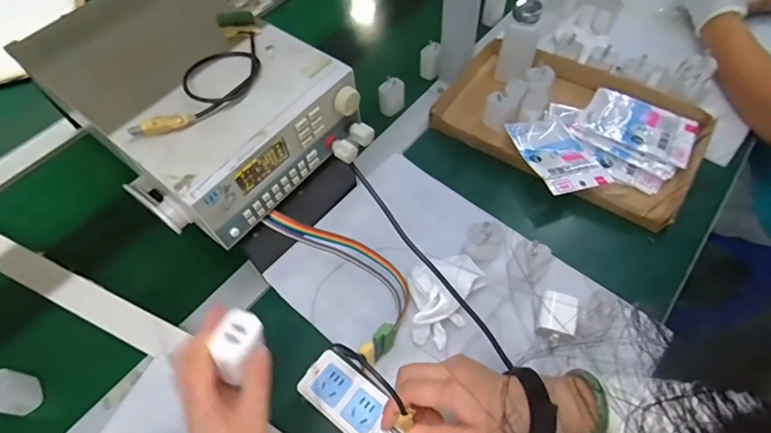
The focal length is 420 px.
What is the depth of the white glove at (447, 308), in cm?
50.2
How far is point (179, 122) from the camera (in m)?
0.43
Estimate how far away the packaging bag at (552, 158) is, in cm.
60.6
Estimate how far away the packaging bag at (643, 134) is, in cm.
62.6
